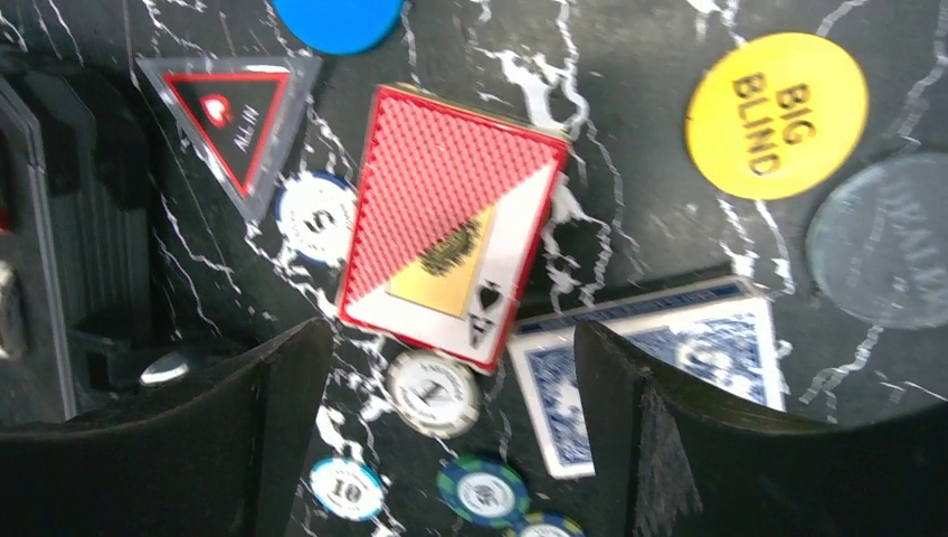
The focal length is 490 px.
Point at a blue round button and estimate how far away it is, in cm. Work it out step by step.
Location: (340, 27)
Endpoints: (287, 27), (394, 27)
Size in pixels = 394 − 287 = 107 px
True size ≈ 3.9 cm
Distance from the camera = focal length × true size ÷ size in pixels = 490 × 3.9 ÷ 107 = 17.9 cm
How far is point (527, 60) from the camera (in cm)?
16.4
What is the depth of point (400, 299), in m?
0.183
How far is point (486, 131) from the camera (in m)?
0.155
